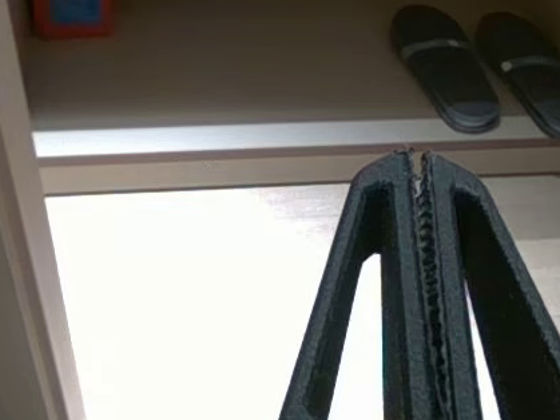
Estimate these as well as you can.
1. is the spot at pixel (126, 22) behind the spot at pixel (30, 384) depth-wise
Yep.
2. Distance from camera: which is greater, the spot at pixel (288, 230) or the spot at pixel (175, 373)?
The spot at pixel (288, 230), by depth.
3. Camera-to-spot at pixel (161, 40) range?
Estimated at 131.9 centimeters.
4. Could you tell me how far apart the spot at pixel (225, 245) and the spot at pixel (161, 40) really are?
Estimated: 37.5 centimeters.
5. depth of the spot at pixel (225, 245)
It's about 112.6 centimeters away.
6. Along the viewing direction, how far away is the spot at pixel (194, 159)?
About 117.8 centimeters.
7. What's the as-the-crow-flies distance from the spot at pixel (30, 384) to the spot at pixel (288, 230)?
Close to 45.4 centimeters.
